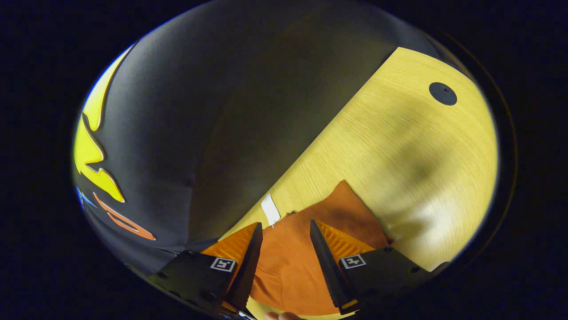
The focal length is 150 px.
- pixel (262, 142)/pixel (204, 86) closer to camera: Pixel (204, 86).
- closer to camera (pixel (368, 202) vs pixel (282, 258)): Pixel (368, 202).
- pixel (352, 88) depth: 0.225m.
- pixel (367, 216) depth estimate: 0.165m.
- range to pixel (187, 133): 0.141m.
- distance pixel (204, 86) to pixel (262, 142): 0.135m.
